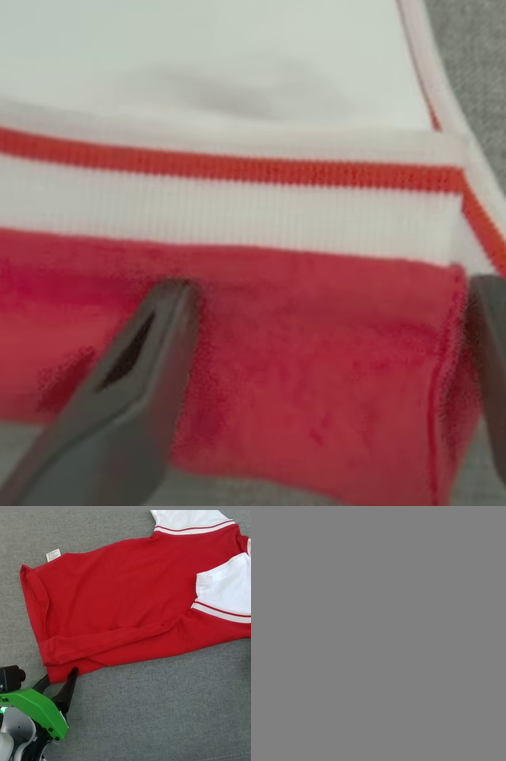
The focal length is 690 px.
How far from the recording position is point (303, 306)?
0.101 metres

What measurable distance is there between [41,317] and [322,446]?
4.5cm

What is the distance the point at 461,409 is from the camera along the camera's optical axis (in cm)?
9.8

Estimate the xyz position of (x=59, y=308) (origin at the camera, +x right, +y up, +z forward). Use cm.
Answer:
(-2.8, -0.8, 10.3)

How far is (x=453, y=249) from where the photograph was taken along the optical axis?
0.101 meters

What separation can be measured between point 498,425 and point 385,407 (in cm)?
1.6

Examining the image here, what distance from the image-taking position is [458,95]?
11.2 centimetres

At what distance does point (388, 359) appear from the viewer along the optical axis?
0.099 meters

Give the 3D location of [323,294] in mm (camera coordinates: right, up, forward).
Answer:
(10, -6, 100)

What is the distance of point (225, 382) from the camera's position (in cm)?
10.1

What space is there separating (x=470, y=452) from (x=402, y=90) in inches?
2.22

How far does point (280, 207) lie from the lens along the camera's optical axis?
0.331 feet

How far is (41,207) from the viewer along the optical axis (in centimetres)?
10.3

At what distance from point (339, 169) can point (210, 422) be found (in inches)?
1.64

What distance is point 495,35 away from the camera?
0.377ft

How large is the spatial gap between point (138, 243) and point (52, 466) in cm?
3.7

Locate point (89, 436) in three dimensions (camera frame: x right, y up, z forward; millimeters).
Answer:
(-18, -20, 77)

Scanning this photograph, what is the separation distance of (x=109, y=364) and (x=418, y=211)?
0.048m
